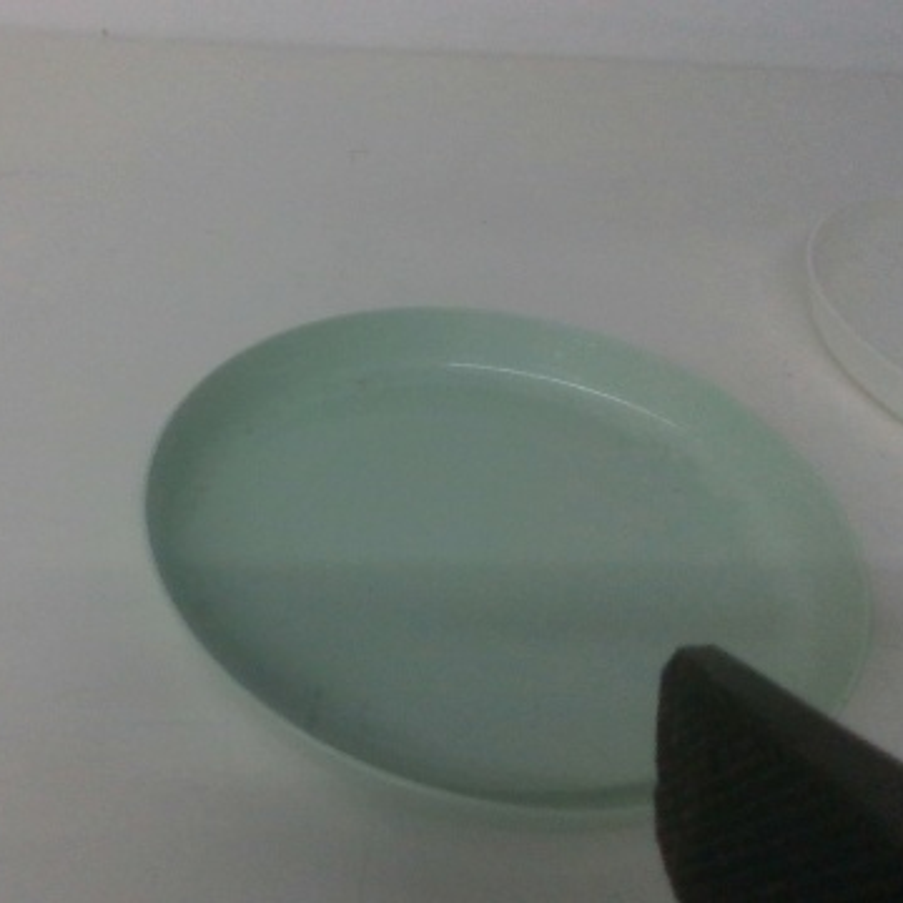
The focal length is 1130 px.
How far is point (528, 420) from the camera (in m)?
0.350
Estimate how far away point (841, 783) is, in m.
0.086
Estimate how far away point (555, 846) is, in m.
0.238
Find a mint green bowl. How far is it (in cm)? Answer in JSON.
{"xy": [472, 510], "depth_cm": 31.6}
